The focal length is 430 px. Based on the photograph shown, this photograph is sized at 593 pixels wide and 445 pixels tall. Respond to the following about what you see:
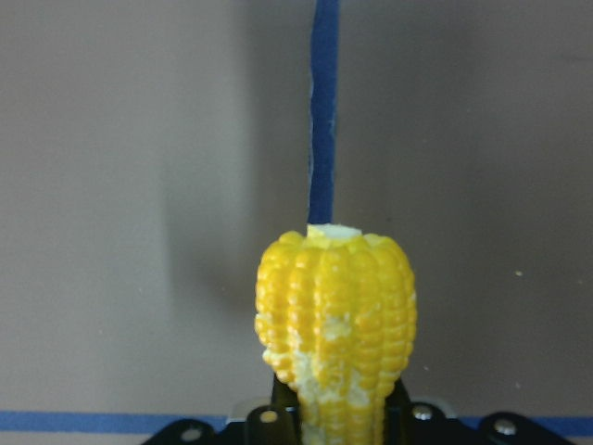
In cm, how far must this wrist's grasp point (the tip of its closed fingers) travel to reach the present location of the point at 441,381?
5.6

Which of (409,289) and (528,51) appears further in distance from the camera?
(528,51)

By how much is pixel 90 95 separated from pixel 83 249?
62mm

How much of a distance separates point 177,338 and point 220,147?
83mm

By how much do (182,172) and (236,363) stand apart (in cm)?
8.4

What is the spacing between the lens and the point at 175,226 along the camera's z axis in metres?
0.175

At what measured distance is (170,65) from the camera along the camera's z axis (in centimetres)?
16.4

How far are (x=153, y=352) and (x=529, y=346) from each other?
16.0 cm

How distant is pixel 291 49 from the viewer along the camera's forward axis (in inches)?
6.41

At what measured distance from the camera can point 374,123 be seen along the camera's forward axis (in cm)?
16.7

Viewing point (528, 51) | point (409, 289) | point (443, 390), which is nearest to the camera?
point (409, 289)

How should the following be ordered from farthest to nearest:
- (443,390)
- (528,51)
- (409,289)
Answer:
(443,390), (528,51), (409,289)

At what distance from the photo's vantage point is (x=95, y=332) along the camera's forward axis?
182mm

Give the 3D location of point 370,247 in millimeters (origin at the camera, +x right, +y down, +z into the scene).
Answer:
(20, 7, 120)

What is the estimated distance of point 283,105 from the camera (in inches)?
6.54

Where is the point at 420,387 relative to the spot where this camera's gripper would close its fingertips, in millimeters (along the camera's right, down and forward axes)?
(40, 13, 25)

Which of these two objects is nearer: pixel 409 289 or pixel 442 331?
pixel 409 289

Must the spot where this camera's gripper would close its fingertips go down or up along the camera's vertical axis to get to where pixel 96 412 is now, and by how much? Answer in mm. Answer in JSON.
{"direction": "down", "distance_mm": 25}

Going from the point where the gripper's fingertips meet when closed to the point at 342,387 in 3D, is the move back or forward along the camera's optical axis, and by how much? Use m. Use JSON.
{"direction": "back", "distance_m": 0.045}

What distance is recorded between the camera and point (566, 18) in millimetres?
160

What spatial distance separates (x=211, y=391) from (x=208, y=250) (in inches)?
2.47

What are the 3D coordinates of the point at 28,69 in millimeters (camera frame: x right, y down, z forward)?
(-104, -60, 165)

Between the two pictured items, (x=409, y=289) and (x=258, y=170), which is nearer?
(x=409, y=289)

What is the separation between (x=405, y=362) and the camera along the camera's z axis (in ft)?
0.393

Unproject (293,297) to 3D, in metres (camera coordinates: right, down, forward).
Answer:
(-0.002, 0.020, 0.116)

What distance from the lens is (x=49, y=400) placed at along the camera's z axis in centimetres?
18.8

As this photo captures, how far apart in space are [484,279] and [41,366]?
7.56 inches
